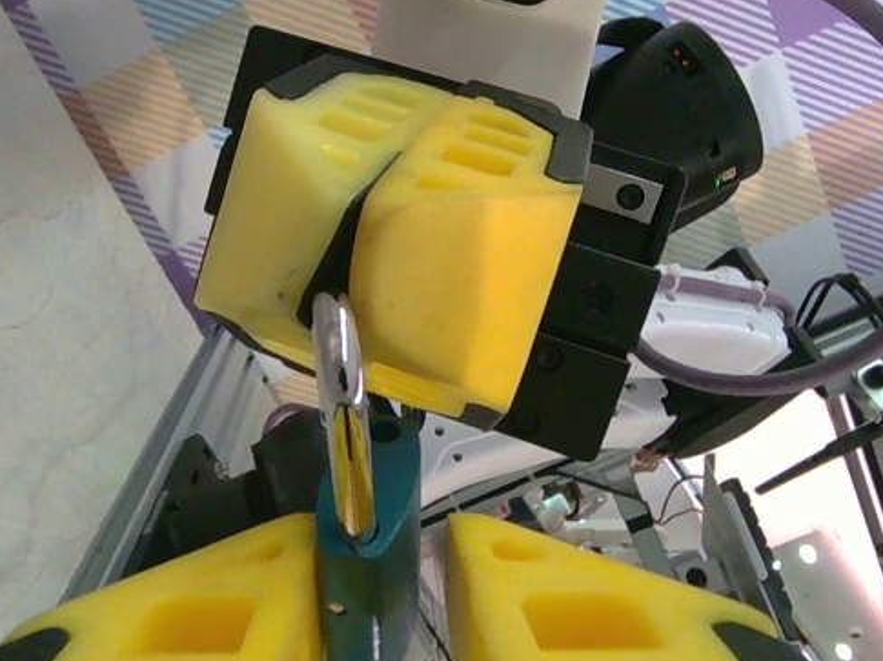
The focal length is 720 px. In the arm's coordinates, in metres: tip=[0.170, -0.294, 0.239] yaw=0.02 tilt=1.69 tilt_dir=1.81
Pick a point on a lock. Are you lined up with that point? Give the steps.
Lock: pixel (365, 572)
Spot straight below the gripper: left of the picture
Gap right in the picture ≈ -0.007 m, ignoring height (the point only appears right of the landing spot because of the viewpoint)
Gap up in the picture ≈ -0.015 m
Picture right, in the arm's axes = (cos(yaw), sin(yaw)) = (cos(0.02), sin(0.02)) = (1.000, 0.020)
Picture up, in the arm's axes = (-sin(yaw), cos(yaw)) = (-0.020, 1.000)
Move = gap right * picture right + gap up * picture up = -0.007 * (1.000, 0.020) + (-0.015) * (-0.020, 1.000) = (-0.007, -0.015) m
Target = tip + move = (0.170, -0.294) + (-0.007, -0.015) = (0.163, -0.309) m
Length of the move = sqrt((-0.007)^2 + (-0.015)^2) = 0.017 m
Lined up (within 0.02 m)? 0.017 < 0.02, so yes
